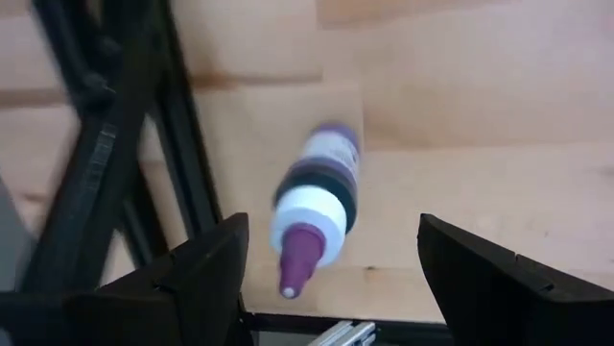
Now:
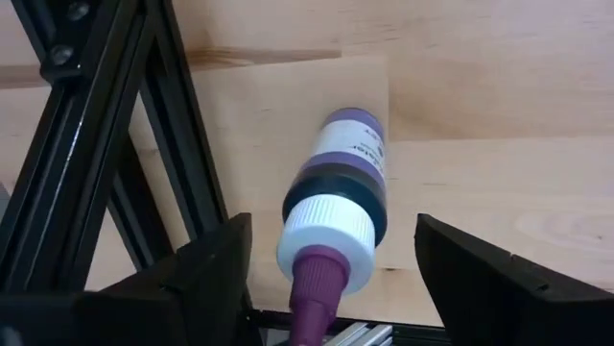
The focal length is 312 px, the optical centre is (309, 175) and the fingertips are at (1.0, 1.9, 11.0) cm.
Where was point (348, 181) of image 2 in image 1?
[327, 177]
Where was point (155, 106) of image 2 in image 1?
[164, 124]
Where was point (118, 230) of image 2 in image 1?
[125, 243]
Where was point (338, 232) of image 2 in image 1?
[318, 214]
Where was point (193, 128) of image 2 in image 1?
[195, 142]
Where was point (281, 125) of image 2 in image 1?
[272, 138]
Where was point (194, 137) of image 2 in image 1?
[196, 150]
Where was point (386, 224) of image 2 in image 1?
[356, 214]
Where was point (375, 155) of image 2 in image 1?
[349, 160]
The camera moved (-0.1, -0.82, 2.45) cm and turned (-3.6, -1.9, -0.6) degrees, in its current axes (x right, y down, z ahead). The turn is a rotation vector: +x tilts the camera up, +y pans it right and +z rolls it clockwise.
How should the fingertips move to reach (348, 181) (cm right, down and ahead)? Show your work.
In image 1: (327, 177)
Lens distortion: small
Without the rotation = (327, 177) rotated by (3.6, 1.9, 0.6) degrees = (338, 158)
Shift in y = 158 - 181 = -23 px
Pixels from centre = 158 - 175 = -17 px
Depth = (focal length × move down - pixels from centre × move ahead) / shift = (312 × (-0.82) - (-17) × 2.45) / (-23) = (-255.84 - (-41.65)) / (-23) = -214.19 / (-23) = 9.3 cm
Right of the camera = (x - centre x) × depth / focal length = (348 - 309) × 9.3 / 312 = 1.2 cm
Down from the camera = (y - centre y) × depth / focal length = (181 - 175) × 9.3 / 312 = 0.2 cm
From the fingertips = (right, down, depth) - fingertips = (1.2, 0.2, 9.3) - (1.0, 1.9, 11.0) = (0.2, -1.7, -1.7) cm
If I closed now, would that point be between the fingertips? no
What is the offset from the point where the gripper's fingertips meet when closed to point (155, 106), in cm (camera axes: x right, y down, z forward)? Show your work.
In image 1: (164, 124)
Lens distortion: small
Without the rotation = (164, 124) rotated by (3.6, 1.9, 0.6) degrees = (175, 103)
Shift in x = 175 - 155 = 20 px
Pixels from centre = 175 - 309 = -134 px
Depth = (focal length × move right - pixels from centre × move ahead) / shift = (312 × (-0.1) - (-134) × 2.45) / 20 = (-31.2 - (-328.3)) / 20 = 297.1 / 20 = 14.9 cm
Right of the camera = (x - centre x) × depth / focal length = (155 - 309) × 14.9 / 312 = -7.4 cm
Down from the camera = (y - centre y) × depth / focal length = (106 - 175) × 14.9 / 312 = -3.3 cm
From the fingertips = (right, down, depth) - fingertips = (-7.4, -3.3, 14.9) - (1.0, 1.9, 11.0) = (-8.4, -5.2, 3.9) cm
If I closed now, would that point be between the fingertips? no
